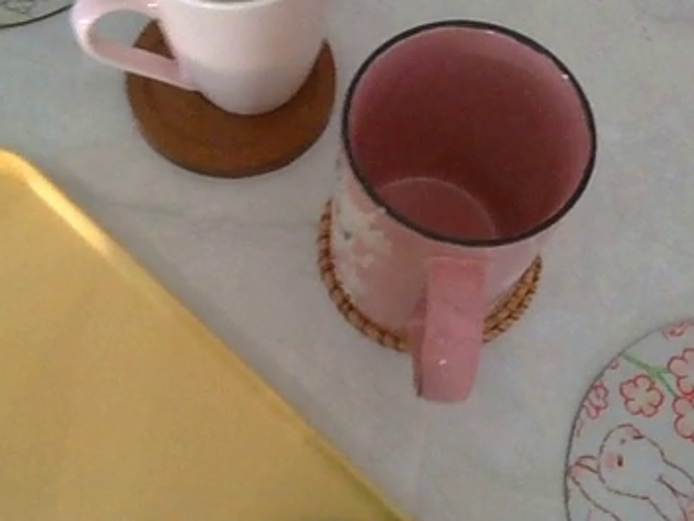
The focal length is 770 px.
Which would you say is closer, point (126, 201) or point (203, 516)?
point (203, 516)

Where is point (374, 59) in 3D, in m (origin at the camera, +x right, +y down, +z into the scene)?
(0.009, -0.070, 0.271)

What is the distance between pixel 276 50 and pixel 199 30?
1.33 inches

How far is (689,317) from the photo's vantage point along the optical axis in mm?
376

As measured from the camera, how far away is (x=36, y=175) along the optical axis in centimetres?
36.9

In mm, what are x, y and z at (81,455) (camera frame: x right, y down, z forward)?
(-117, 86, 334)

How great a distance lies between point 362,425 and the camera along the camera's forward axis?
34.8cm

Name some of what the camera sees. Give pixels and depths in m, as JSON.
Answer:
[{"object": "woven coaster", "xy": [360, 305], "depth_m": 0.344}, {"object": "wooden coaster", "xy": [193, 142], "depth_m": 0.384}, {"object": "patterned pink mug", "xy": [459, 183], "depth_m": 0.367}]

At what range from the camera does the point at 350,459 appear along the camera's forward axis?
343mm

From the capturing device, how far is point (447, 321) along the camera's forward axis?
0.246 m

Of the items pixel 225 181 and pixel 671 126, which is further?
pixel 671 126

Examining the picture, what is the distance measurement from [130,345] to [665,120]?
0.297 meters

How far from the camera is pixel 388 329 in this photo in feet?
1.152

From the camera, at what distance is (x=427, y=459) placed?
34.5 centimetres

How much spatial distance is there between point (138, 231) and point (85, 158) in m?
0.050

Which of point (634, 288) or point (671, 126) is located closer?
point (634, 288)

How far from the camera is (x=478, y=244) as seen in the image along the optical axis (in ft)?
0.811

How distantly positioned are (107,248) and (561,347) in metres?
0.220
